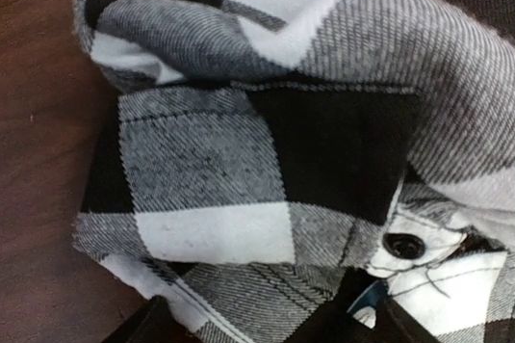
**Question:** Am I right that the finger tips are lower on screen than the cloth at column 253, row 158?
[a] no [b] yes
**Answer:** b

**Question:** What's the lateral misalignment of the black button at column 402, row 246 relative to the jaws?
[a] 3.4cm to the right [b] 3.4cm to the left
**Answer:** a

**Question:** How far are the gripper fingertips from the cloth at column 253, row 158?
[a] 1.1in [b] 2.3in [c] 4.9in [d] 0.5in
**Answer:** b

